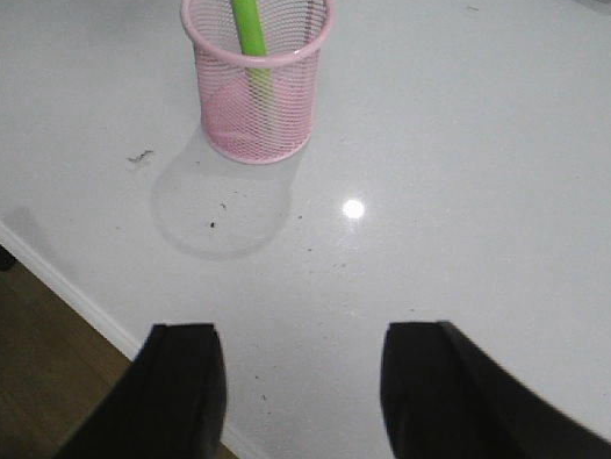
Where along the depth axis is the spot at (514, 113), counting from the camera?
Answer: Roughly 17.4 in from the viewpoint.
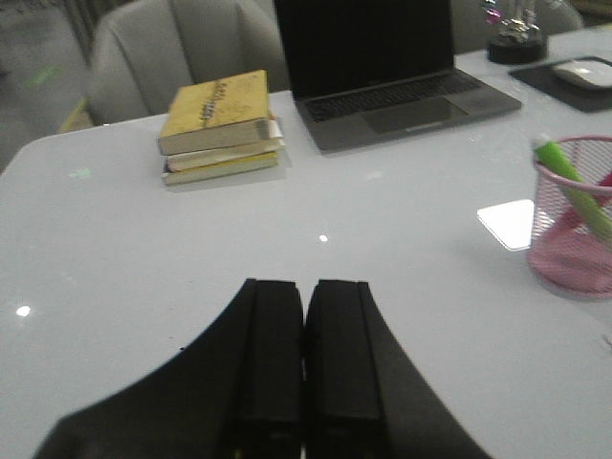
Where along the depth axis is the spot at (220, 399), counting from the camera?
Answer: Roughly 2.8 in from the viewpoint.
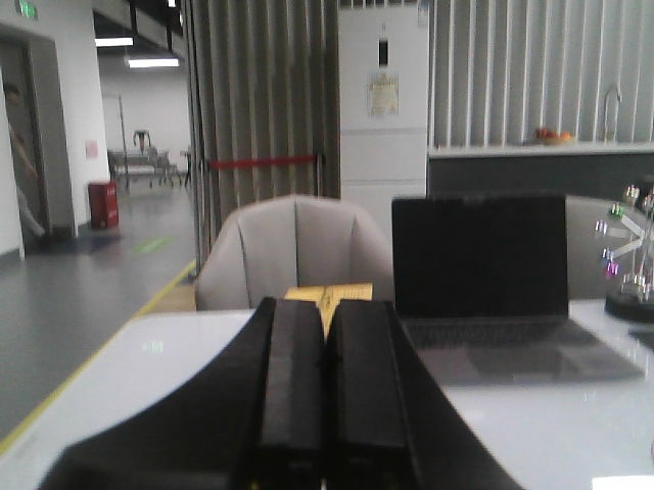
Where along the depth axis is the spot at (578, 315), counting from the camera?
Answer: Roughly 34.9 in from the viewpoint.
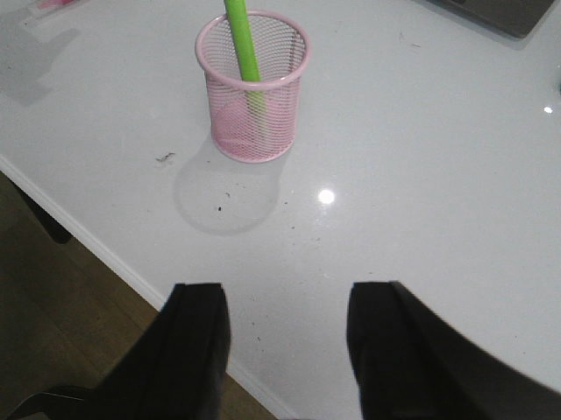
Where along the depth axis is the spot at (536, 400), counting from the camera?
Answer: Roughly 2.6 in from the viewpoint.
